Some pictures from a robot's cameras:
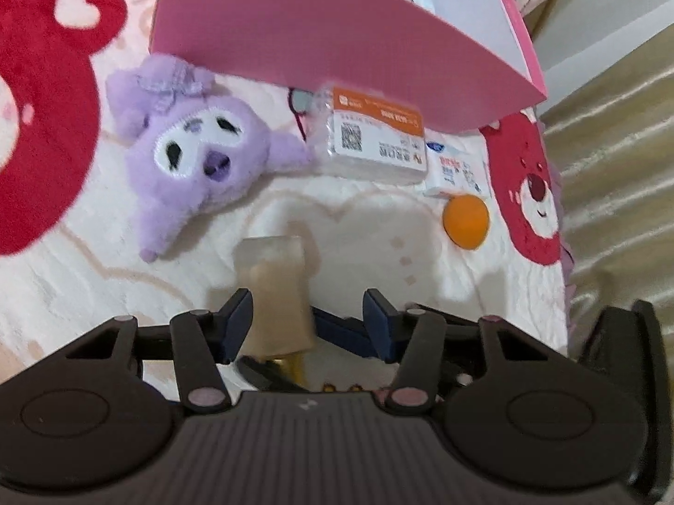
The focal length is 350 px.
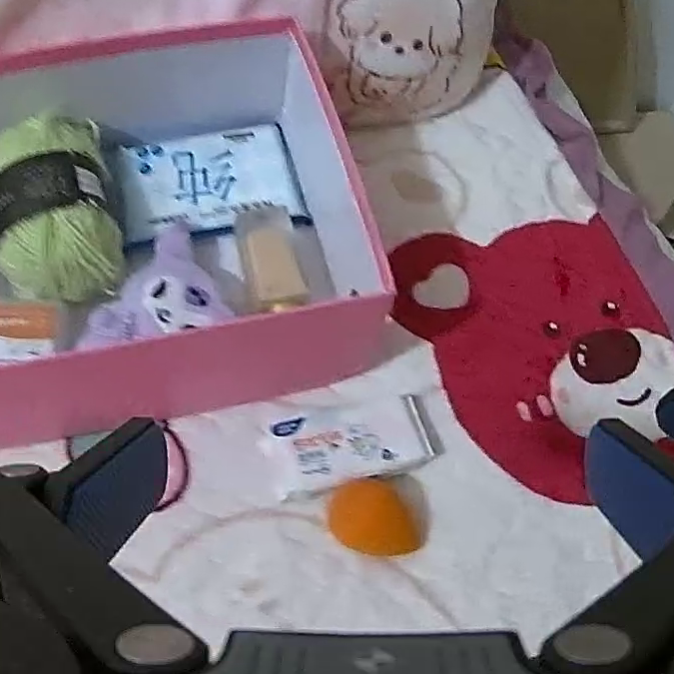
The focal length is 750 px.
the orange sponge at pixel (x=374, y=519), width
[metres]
roughly 0.040 metres
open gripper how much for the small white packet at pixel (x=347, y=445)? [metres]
roughly 0.041 metres
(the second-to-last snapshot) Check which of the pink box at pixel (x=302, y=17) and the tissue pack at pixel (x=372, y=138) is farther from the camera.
the tissue pack
